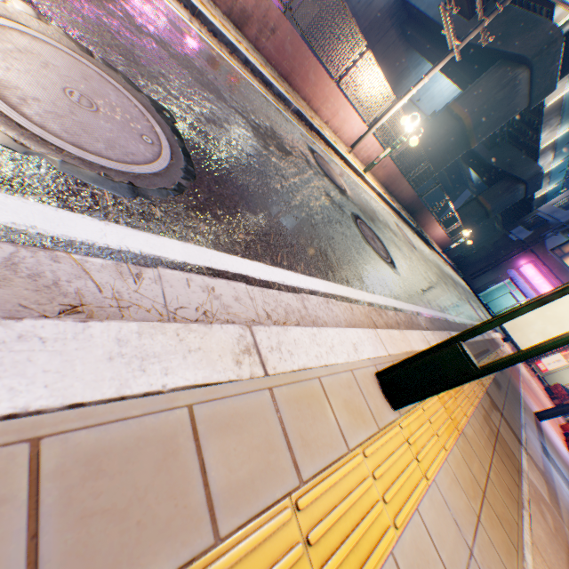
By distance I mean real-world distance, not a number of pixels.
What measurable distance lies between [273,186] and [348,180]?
5.61 meters

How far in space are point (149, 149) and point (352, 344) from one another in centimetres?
178

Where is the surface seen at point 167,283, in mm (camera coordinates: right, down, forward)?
(-527, -6, 1282)

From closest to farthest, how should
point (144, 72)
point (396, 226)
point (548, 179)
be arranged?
1. point (144, 72)
2. point (396, 226)
3. point (548, 179)

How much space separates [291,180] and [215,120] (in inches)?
46.3

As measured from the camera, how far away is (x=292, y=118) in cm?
698

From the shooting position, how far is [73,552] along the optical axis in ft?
1.69

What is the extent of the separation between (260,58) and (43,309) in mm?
8966

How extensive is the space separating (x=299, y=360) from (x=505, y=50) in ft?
65.2

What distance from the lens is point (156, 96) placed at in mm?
2291

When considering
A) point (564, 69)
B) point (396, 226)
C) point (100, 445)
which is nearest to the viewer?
point (100, 445)

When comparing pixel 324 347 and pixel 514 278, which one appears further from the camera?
pixel 514 278

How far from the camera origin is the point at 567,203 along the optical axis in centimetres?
2714

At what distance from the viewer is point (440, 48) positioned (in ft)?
55.8

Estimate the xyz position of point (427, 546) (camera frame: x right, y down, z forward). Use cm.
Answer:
(62, 113, 123)

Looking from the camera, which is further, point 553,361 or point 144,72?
point 553,361

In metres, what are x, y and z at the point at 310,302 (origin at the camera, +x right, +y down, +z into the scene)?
(0.20, 0.14, 2.17)

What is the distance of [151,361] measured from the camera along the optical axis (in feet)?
2.68

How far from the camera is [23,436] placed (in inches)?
21.7

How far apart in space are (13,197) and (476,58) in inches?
848

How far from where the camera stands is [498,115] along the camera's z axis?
15430mm

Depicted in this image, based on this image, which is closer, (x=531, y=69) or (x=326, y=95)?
(x=326, y=95)

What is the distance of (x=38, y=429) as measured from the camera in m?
0.57
